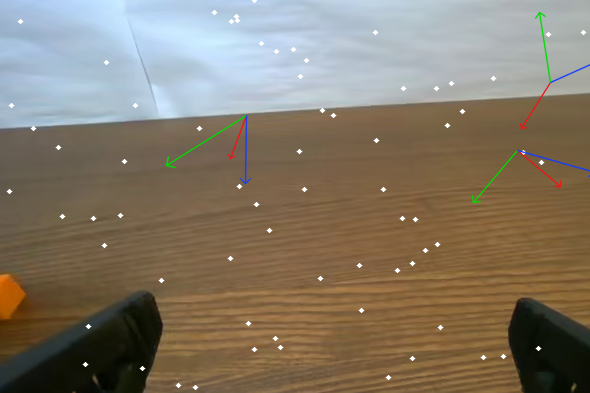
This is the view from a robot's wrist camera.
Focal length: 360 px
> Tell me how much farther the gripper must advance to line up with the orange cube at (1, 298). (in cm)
Moving straight along its axis, the tool tip reaches the level of the orange cube at (1, 298) after 14.3 cm.
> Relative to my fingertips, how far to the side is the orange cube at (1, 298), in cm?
The side-to-side move that centers the gripper on the orange cube at (1, 298) is 27.4 cm left.
